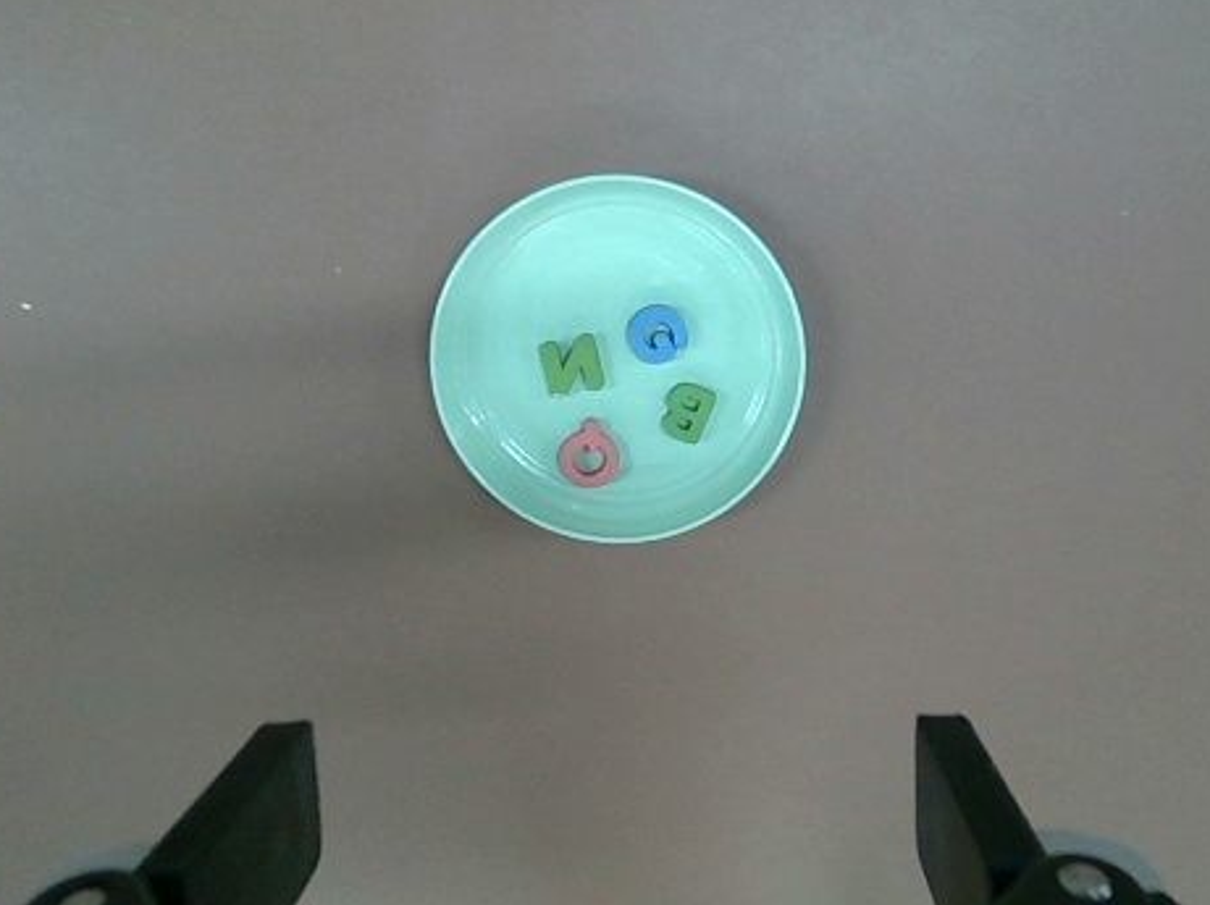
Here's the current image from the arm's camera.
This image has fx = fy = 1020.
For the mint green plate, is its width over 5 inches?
Yes
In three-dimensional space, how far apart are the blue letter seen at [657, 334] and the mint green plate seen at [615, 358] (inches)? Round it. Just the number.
1
